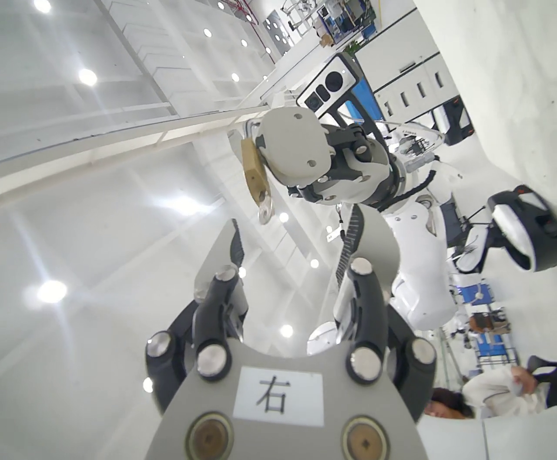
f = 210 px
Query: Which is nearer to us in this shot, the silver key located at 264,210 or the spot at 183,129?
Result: The silver key located at 264,210
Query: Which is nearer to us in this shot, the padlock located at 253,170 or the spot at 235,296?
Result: The spot at 235,296
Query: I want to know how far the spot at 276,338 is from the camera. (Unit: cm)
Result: 382.6 cm
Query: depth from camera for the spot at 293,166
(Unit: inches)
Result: 5.2 in
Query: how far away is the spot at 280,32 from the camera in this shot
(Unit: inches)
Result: 191.7 in
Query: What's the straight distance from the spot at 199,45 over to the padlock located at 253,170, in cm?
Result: 546.2 cm
